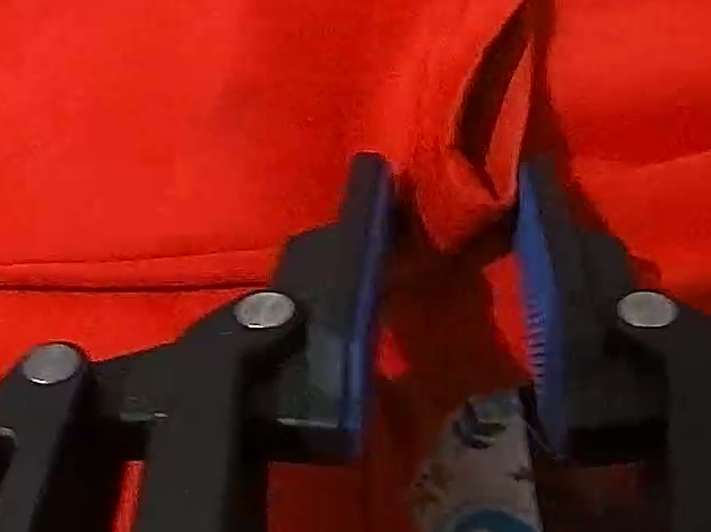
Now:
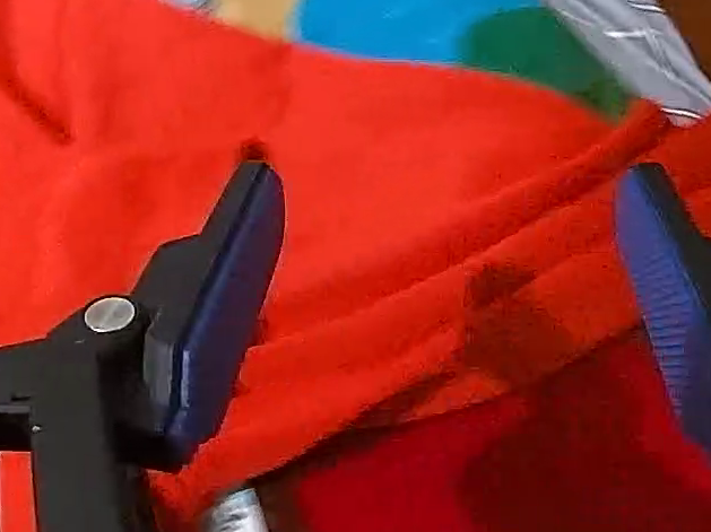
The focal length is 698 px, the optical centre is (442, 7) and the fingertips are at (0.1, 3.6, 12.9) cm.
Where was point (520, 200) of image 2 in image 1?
out of view
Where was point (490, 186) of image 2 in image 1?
out of view
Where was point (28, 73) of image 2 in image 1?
out of view
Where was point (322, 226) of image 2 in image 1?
[634, 25]
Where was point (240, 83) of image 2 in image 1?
out of view
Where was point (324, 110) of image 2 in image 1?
out of view
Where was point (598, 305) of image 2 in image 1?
out of view
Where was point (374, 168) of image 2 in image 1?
out of view
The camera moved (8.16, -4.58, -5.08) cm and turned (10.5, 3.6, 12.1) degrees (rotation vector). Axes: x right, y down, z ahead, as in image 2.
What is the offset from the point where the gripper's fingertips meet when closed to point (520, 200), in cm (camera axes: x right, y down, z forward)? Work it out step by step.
Match in image 1: out of view, so can't triangulate
Estimated depth ≈ 20.3 cm
Right of the camera ≈ 2.3 cm
Down from the camera ≈ 5.8 cm
Offset = (right, down, depth) − fingertips = (2.3, 5.8, 20.3) − (0.1, 3.6, 12.9) = (2.2, 2.2, 7.4) cm
Would the fingertips close on that exact spot? no
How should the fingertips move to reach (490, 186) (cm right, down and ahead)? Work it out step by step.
Match in image 1: out of view, so can't triangulate
Estimated depth ≈ 21.5 cm
Right of the camera ≈ 1.5 cm
Down from the camera ≈ 5.7 cm
Offset = (right, down, depth) − fingertips = (1.5, 5.7, 21.5) − (0.1, 3.6, 12.9) = (1.4, 2.1, 8.6) cm
Would the fingertips close on that exact spot? no
